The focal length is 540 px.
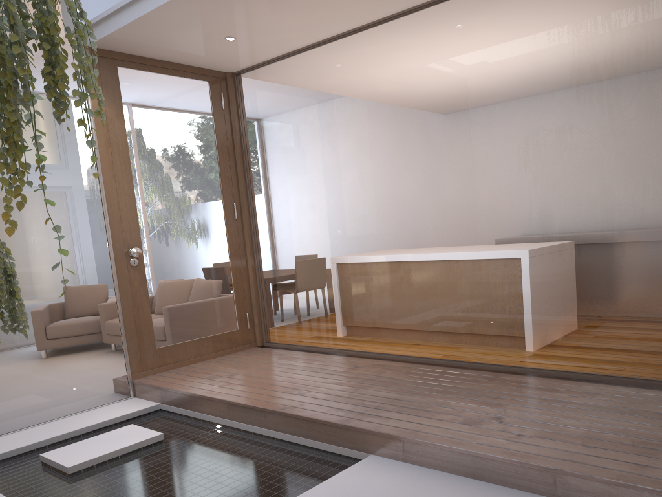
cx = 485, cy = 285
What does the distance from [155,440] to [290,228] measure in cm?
199

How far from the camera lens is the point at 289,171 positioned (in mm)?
4576

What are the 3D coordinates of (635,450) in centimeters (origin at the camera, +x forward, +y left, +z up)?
(230, -66, -70)

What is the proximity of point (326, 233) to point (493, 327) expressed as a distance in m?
1.72

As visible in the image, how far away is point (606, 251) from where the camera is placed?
10.3 ft

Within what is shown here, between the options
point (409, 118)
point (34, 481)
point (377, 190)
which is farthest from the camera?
point (377, 190)

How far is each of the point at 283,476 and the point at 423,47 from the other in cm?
278

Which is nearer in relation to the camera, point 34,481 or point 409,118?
point 34,481

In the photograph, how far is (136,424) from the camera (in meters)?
3.72

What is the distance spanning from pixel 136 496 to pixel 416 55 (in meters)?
3.03

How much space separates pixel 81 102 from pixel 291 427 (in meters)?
2.16

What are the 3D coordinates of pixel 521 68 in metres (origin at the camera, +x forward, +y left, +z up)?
(3.29, -0.20, 1.31)

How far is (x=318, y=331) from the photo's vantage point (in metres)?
4.65

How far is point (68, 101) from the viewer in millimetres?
1534

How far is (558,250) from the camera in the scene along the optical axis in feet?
10.9

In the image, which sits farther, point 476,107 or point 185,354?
point 185,354

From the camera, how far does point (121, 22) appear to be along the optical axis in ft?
11.8

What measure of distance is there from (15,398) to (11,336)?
414mm

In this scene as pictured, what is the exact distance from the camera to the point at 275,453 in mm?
3031

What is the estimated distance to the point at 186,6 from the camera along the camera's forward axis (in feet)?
11.0

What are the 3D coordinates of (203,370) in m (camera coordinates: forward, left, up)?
(4.31, 2.21, -0.68)

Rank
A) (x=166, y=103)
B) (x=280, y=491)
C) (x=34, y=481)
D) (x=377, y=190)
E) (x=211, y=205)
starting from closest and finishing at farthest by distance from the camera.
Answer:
(x=280, y=491) < (x=34, y=481) < (x=377, y=190) < (x=166, y=103) < (x=211, y=205)

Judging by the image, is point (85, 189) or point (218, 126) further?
point (218, 126)
